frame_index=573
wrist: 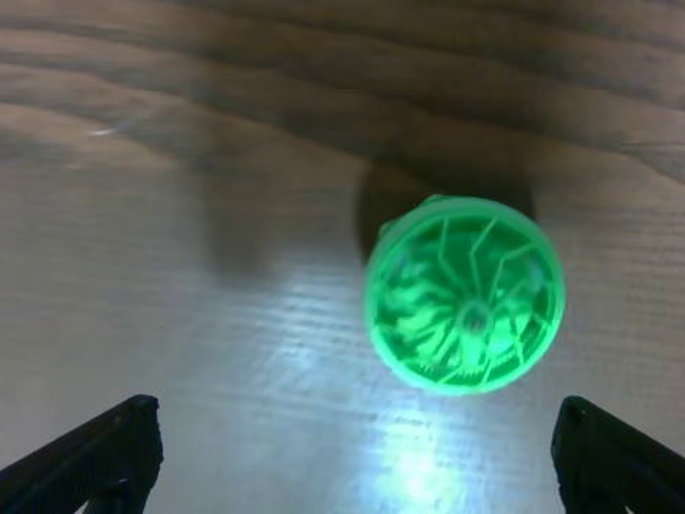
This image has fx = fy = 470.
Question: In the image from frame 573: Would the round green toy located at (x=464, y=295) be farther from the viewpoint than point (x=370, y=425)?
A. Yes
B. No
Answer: B

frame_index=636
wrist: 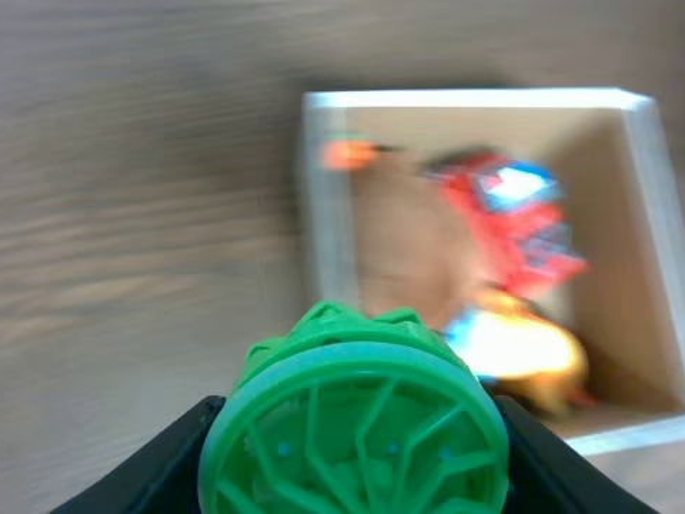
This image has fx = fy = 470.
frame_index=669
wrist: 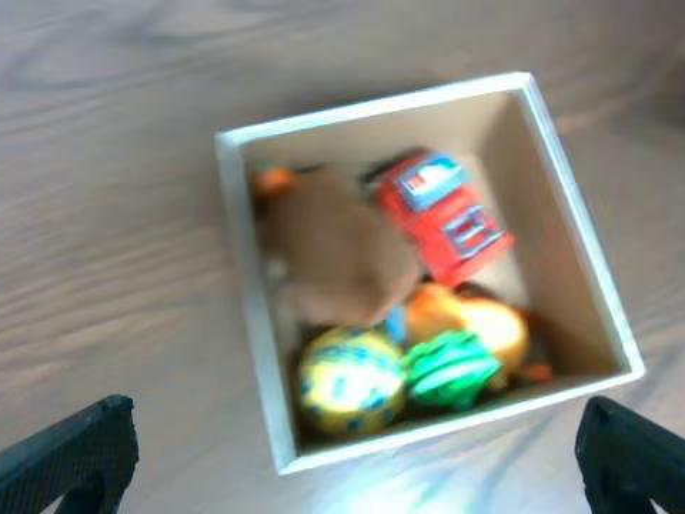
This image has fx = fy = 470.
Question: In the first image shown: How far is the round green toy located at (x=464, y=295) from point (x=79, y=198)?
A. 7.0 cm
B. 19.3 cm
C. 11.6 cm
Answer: C

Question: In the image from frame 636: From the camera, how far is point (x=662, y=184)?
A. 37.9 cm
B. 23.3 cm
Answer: A

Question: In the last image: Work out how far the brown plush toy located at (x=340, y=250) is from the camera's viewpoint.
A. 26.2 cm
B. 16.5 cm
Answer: A

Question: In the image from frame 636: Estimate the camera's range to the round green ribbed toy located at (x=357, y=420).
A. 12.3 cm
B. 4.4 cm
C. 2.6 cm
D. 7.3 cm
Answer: D

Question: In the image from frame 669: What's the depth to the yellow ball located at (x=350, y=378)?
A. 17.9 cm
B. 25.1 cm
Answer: B

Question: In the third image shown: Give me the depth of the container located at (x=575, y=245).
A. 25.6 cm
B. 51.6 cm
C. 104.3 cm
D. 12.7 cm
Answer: A

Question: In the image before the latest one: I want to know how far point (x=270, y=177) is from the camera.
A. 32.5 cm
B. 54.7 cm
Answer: A

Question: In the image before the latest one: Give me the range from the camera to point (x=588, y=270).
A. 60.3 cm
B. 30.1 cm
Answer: B

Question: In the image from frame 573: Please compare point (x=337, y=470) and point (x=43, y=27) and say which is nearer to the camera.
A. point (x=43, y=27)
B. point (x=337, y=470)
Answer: A

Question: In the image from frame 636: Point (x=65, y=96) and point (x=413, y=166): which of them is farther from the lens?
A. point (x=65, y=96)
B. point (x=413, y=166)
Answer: A

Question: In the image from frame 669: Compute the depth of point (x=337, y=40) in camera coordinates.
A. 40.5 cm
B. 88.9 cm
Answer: A

